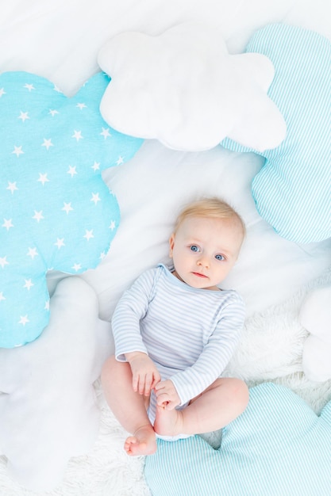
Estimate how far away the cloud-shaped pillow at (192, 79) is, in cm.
112.5
